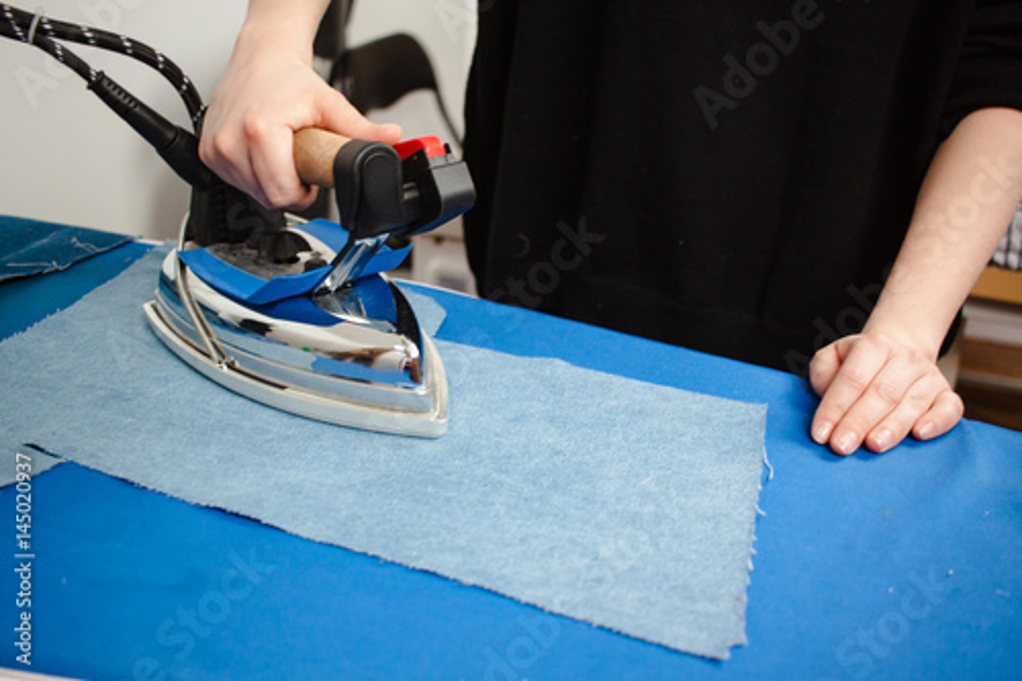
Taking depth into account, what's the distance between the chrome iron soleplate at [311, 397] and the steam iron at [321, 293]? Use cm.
7.4 cm
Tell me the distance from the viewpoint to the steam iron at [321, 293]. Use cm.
64.9 cm
